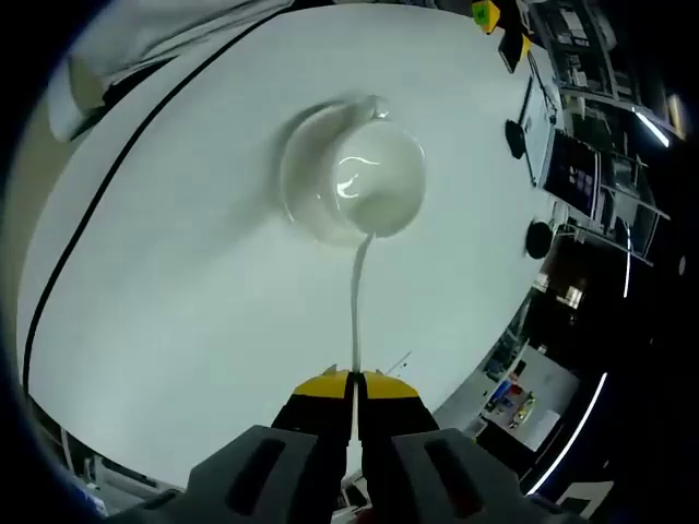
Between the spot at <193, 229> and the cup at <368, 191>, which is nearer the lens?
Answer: spot at <193, 229>
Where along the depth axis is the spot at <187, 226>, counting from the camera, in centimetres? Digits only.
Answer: 16.8
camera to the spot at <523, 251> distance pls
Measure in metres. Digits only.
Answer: 0.666
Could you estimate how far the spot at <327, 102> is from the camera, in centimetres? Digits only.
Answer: 19.0
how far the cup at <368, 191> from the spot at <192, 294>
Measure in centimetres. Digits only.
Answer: 20.8
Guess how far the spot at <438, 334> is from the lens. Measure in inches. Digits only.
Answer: 19.1
